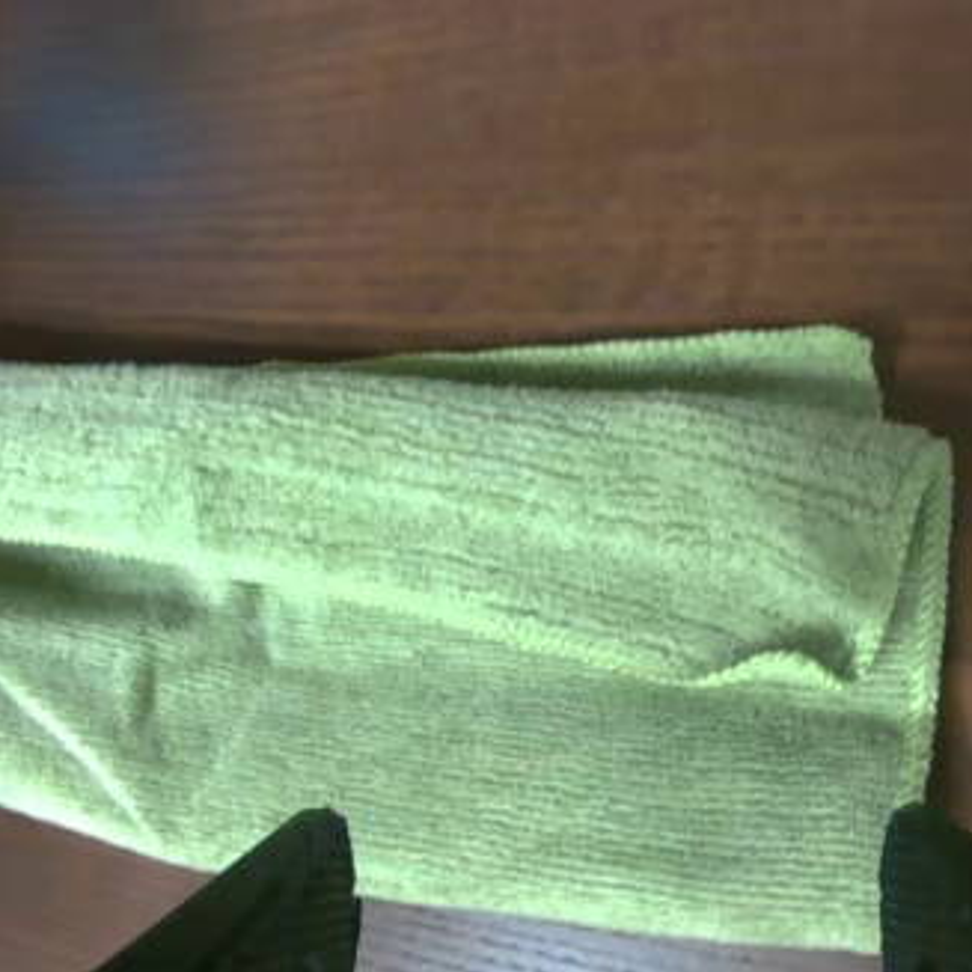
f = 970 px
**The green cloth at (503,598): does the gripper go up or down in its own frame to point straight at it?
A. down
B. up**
A. down

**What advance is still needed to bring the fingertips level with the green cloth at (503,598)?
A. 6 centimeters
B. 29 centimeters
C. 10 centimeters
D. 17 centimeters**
C. 10 centimeters

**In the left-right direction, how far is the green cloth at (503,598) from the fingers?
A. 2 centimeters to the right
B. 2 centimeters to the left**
B. 2 centimeters to the left

